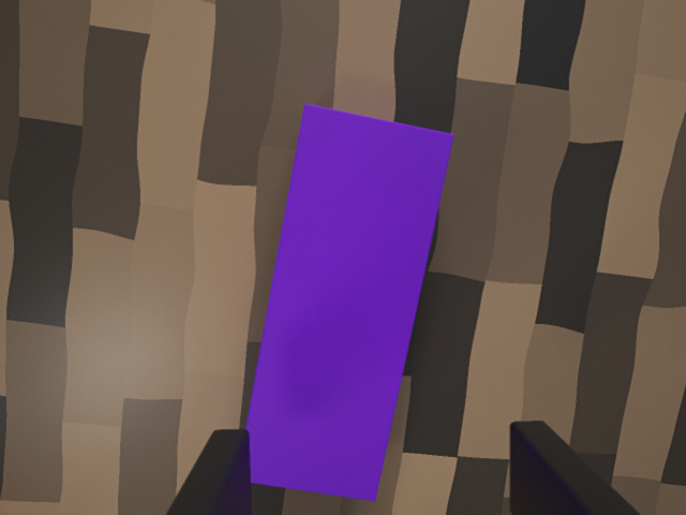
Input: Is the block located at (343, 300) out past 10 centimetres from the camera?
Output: yes
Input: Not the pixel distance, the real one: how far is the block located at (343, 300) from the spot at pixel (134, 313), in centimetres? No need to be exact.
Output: 8
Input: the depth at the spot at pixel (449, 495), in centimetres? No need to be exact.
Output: 21
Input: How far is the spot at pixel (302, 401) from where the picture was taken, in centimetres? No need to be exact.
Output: 17
